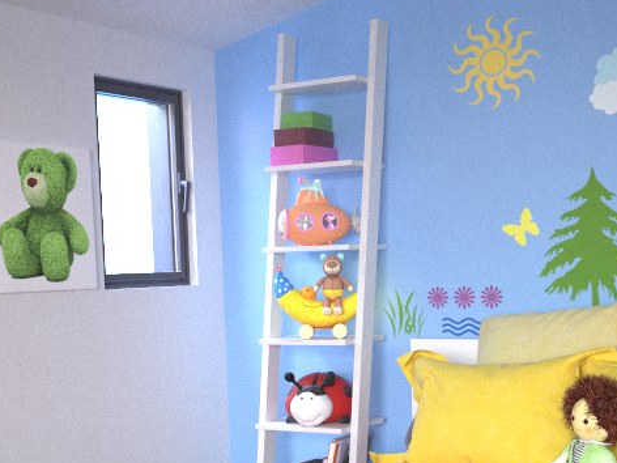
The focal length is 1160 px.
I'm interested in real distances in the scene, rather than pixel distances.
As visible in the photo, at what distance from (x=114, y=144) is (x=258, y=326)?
84 cm

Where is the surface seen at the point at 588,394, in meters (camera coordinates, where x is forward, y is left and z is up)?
(2.72, -0.67, -0.39)

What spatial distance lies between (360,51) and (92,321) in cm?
128

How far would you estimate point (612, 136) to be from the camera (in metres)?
3.57

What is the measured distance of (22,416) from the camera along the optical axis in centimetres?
345

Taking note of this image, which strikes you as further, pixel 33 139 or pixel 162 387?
pixel 162 387

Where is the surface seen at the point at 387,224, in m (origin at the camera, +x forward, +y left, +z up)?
(3.97, -0.27, 0.02)

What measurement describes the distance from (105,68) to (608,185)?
5.38ft

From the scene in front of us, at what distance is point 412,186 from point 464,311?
1.50 feet

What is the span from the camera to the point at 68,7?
3648 millimetres

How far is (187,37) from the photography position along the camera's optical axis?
13.6 ft

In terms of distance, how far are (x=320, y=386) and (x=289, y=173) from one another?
2.51ft

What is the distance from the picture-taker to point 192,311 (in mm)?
4176

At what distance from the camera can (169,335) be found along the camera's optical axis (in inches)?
160

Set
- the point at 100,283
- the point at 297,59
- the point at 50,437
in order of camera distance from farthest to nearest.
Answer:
the point at 297,59
the point at 100,283
the point at 50,437

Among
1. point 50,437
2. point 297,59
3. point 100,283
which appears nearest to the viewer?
point 50,437

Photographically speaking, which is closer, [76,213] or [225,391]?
[76,213]

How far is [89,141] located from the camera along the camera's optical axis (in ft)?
12.4

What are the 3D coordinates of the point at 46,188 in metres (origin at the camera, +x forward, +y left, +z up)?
(3.58, 0.79, 0.12)

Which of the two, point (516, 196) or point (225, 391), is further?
point (225, 391)

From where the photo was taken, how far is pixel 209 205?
4296 mm

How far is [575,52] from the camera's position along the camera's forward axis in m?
3.63

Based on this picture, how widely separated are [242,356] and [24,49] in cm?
137
